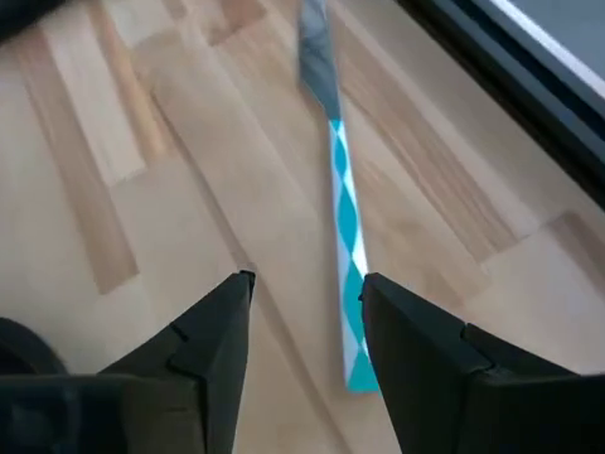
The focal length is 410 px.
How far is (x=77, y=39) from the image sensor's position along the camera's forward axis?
0.835 ft

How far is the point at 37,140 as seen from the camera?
0.232 m

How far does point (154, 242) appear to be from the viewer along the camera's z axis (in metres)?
0.197

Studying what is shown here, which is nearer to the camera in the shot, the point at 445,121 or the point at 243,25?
the point at 445,121

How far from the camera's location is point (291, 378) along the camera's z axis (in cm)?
16.7

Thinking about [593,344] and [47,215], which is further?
[47,215]

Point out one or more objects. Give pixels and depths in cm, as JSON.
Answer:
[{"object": "teal-and-white handle", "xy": [343, 240], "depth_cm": 17.5}]

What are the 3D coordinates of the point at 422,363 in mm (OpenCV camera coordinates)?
(21, 24, 72)

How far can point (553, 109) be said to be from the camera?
17.1cm

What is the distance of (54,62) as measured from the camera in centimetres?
25.1

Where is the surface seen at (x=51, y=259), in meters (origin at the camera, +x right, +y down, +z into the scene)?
(-0.131, 0.017, 0.204)

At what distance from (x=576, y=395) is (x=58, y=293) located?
0.707ft

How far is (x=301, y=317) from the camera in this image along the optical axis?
0.174m

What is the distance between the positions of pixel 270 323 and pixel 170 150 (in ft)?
0.349

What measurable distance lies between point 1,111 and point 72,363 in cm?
17.2

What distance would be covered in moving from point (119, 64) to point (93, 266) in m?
0.126

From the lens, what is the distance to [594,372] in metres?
0.152
